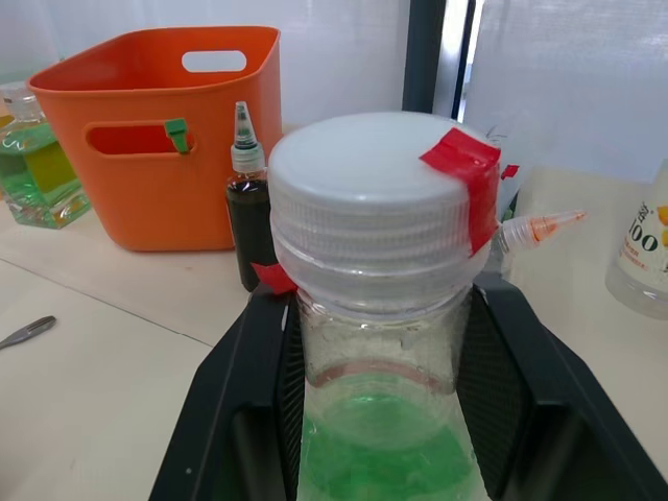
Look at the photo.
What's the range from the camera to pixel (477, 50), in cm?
Around 59.3 cm.
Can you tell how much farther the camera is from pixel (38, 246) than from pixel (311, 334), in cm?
Around 31.1 cm.
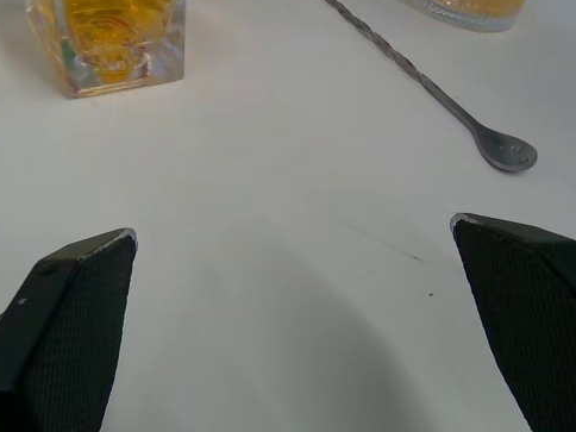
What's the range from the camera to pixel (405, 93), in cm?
Around 22.8 cm.
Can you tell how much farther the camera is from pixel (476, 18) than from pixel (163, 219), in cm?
Around 14.5 cm.
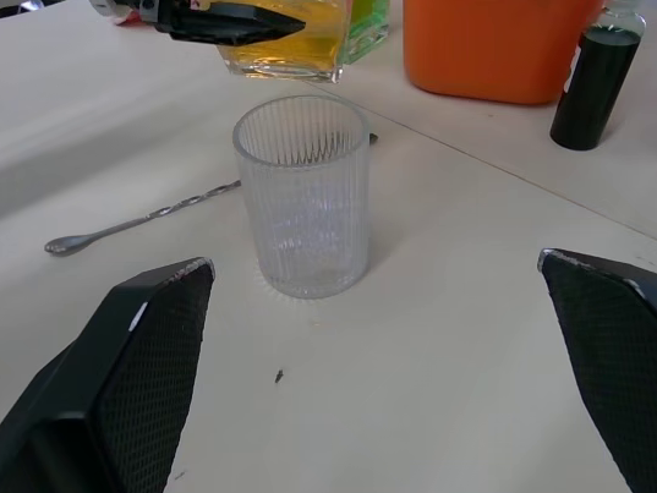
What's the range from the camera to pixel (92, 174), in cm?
Around 37.5 cm.
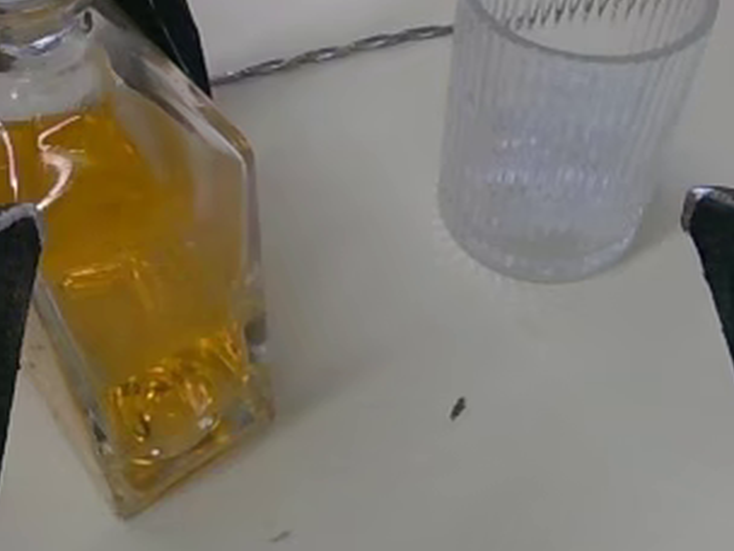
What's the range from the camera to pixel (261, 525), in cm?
Around 26.1 cm.
